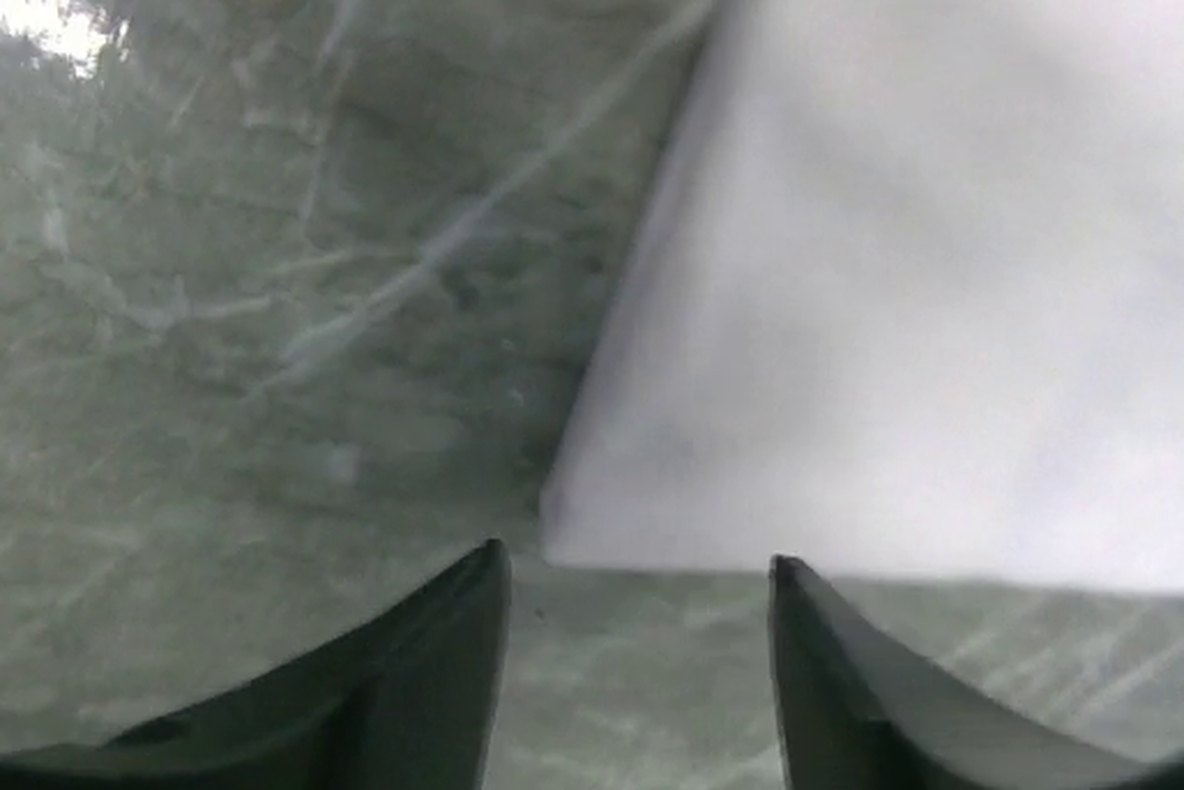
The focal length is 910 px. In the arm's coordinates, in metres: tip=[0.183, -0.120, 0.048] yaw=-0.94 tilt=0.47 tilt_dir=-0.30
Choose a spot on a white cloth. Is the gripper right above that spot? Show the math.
White cloth: at (1021, 275)
Spot straight below the gripper: (566, 441)
Gap right in the image ≈ 0.097 m
Gap up in the image ≈ 0.024 m
Image right, in the arm's axes = (cos(yaw), sin(yaw)) = (cos(-0.94), sin(-0.94)) = (0.590, -0.808)
Image up, in the arm's axes = (-sin(yaw), cos(yaw)) = (0.808, 0.590)
Move = gap right × image right + gap up × image up = 0.097 × (0.590, -0.808) + 0.024 × (0.808, 0.590) = (0.077, -0.064) m
New position = tip + move = (0.183, -0.120) + (0.077, -0.064) = (0.260, -0.184) m
Length of the move = √(0.077² + (-0.064)²) = 0.100 m
Lined up (within 0.02 m)? 0.100 ≥ 0.02, so no
